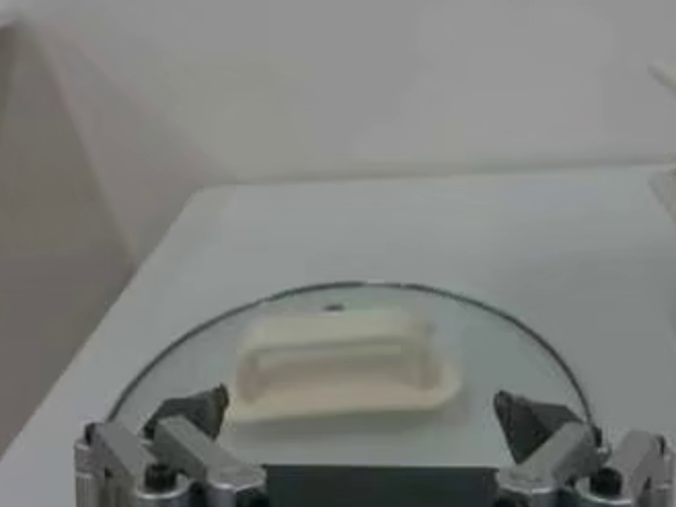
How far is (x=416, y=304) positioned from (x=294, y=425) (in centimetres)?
14.4

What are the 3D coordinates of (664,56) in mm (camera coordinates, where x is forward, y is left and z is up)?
(607, -297, 179)

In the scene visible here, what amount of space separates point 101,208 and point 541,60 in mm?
496

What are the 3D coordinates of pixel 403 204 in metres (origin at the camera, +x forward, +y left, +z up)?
(0.630, -0.061, 0.046)

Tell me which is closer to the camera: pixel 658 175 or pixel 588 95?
pixel 658 175

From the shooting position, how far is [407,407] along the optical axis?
0.355m

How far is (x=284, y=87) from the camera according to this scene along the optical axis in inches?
26.41

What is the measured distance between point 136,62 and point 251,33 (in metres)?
0.126

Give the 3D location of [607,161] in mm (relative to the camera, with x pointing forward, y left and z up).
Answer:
(658, -264, 91)

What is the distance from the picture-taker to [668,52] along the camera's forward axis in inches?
23.80

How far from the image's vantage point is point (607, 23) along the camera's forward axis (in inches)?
23.65

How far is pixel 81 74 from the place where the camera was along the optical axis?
0.694 metres

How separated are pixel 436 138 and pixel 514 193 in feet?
0.333

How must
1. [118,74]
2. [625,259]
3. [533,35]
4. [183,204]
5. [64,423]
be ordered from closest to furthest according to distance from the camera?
[64,423] → [625,259] → [533,35] → [118,74] → [183,204]

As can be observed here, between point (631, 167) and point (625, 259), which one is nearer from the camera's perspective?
point (625, 259)

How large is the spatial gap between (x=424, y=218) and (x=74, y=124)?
1.293ft

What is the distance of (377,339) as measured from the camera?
34.7 centimetres

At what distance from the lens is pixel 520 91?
640 millimetres

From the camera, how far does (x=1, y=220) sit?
793 millimetres

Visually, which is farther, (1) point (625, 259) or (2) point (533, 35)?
(2) point (533, 35)

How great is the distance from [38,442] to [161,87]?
39.6cm

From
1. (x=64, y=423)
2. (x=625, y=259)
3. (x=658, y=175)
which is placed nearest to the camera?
(x=658, y=175)

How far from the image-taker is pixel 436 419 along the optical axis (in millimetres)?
385
